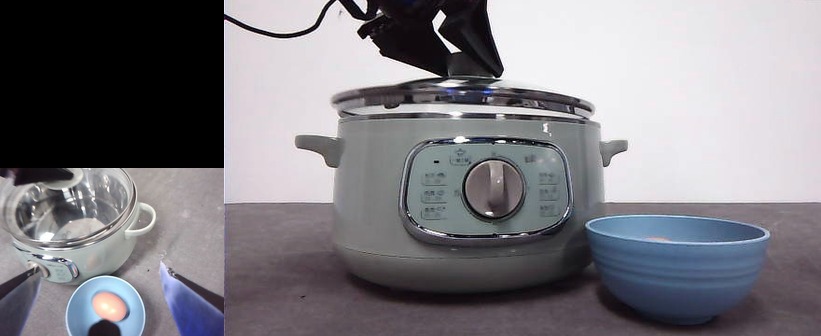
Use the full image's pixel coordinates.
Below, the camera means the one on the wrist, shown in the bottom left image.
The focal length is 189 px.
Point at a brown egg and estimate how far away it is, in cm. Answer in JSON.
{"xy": [109, 306], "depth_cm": 31.2}
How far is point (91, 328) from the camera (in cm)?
31.4
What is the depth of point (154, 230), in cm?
44.4
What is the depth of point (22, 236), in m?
0.296
